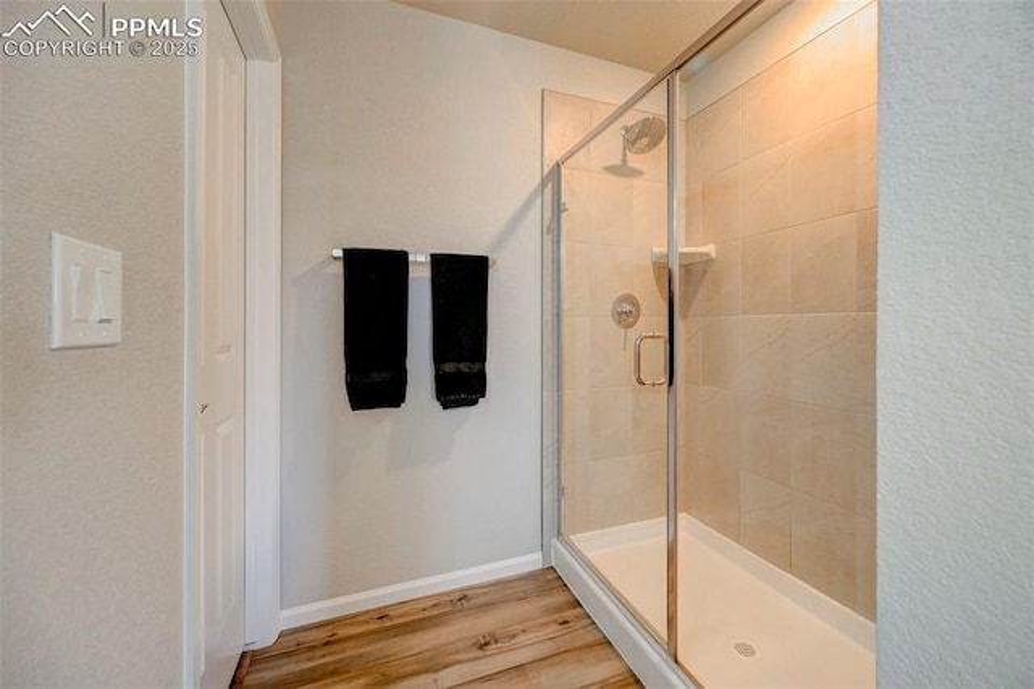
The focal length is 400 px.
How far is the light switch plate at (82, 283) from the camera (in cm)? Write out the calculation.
Edge pixels: (86, 241), (86, 347)
Physical size: about 12.5 cm
Size in pixels = 347 - 241 = 106 px
Distance from the camera = focal length * physical size / size in pixels = 400 * 12.5 / 106 = 47.2 cm
